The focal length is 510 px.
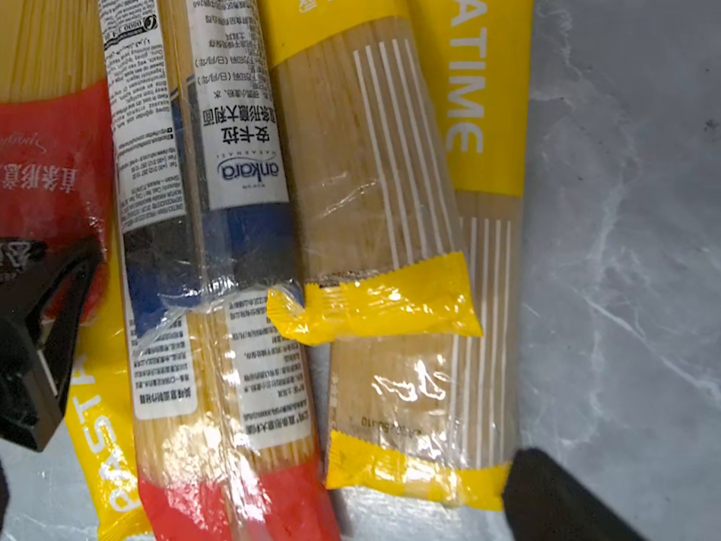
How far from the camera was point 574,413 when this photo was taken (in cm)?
26.4

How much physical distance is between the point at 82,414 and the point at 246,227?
0.13m

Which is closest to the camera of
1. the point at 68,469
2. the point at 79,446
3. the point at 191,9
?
the point at 191,9

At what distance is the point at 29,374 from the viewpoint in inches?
7.23

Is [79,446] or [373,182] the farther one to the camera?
[79,446]

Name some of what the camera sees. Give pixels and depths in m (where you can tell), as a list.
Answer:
- red-ended pack [248,517]: 0.236 m
- clear bag [201,98]
- yellow pack [113,454]: 0.247 m
- red bag [33,58]: 0.221 m

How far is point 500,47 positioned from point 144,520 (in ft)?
0.87

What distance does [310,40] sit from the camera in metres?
0.22

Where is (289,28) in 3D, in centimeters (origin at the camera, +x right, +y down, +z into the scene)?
(-3.2, -10.5, 22.4)

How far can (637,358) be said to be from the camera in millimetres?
262

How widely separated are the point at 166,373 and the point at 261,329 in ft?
0.16

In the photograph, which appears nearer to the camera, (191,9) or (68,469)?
(191,9)

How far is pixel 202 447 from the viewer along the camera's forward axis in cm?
23.4

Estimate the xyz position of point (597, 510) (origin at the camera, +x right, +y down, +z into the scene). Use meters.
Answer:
(0.033, 0.032, 0.091)

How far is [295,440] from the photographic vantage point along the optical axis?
0.24m

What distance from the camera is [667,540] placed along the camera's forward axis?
0.868ft

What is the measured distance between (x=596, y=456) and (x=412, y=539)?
8.8cm

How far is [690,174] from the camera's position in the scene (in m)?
0.26
